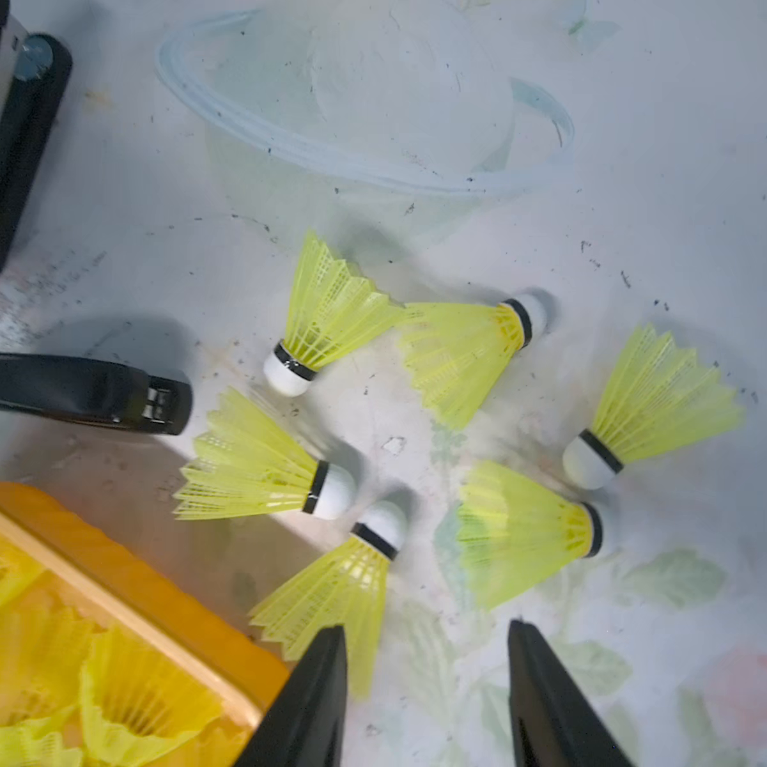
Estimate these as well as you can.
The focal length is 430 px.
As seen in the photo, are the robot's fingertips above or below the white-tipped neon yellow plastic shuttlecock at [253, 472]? below
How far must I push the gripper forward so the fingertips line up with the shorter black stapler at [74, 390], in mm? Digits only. 126
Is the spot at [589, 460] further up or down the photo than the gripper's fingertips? up
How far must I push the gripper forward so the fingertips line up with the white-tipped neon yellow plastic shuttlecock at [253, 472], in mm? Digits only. 118
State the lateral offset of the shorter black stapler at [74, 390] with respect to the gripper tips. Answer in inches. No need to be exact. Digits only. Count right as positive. -7
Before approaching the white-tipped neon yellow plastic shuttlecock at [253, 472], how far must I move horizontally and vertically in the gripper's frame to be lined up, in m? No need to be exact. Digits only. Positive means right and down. -0.08, 0.04
